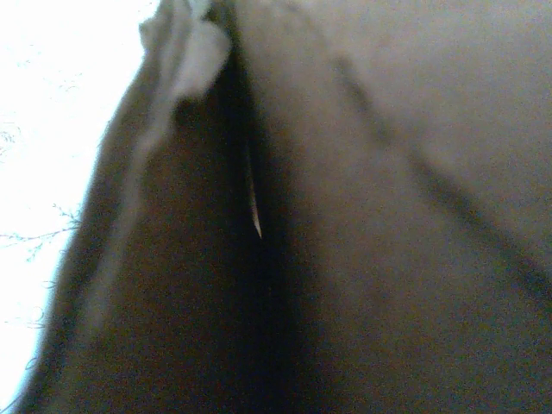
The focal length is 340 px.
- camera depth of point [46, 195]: 17.0 centimeters
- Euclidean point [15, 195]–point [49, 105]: 5.2 centimeters
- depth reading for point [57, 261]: 16.3 centimeters
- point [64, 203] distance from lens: 16.9 centimeters
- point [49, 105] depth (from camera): 18.1 centimeters
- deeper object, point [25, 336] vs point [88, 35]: Point [88, 35]
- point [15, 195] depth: 16.9 centimeters
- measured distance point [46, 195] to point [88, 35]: 9.6 centimeters
